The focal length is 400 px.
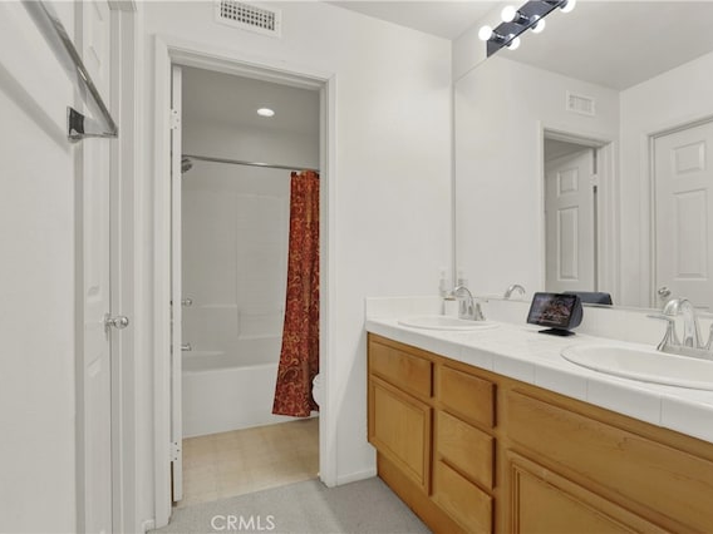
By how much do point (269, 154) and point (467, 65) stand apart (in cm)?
191

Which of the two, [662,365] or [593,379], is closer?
[593,379]

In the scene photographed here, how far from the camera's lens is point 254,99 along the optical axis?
9.64 feet

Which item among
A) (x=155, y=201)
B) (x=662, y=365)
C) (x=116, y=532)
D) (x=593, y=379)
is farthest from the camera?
(x=155, y=201)

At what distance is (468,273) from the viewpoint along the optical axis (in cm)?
223

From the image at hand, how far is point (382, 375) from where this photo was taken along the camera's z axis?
192 centimetres

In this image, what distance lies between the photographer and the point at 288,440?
252 cm

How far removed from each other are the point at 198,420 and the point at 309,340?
2.80 feet

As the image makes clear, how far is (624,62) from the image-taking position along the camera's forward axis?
145 centimetres

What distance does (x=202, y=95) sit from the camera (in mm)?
2885

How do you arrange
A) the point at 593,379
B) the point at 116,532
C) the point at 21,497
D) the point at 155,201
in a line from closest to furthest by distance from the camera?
the point at 21,497
the point at 593,379
the point at 116,532
the point at 155,201

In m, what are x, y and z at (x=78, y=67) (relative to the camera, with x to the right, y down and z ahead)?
(-0.45, -0.32, 0.66)

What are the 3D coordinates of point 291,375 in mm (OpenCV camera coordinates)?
(-437, 738, 2735)

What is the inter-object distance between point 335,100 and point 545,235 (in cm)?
122

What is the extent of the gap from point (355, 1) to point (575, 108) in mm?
1196

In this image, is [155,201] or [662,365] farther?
[155,201]

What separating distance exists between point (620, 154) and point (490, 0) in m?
1.11

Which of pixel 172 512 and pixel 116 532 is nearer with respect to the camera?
pixel 116 532

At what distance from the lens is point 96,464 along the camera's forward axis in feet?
3.77

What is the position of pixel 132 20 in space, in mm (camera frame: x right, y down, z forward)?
(-837, -923, 1524)

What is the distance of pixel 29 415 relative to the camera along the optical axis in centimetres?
63

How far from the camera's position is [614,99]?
4.82 feet

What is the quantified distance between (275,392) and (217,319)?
107 cm
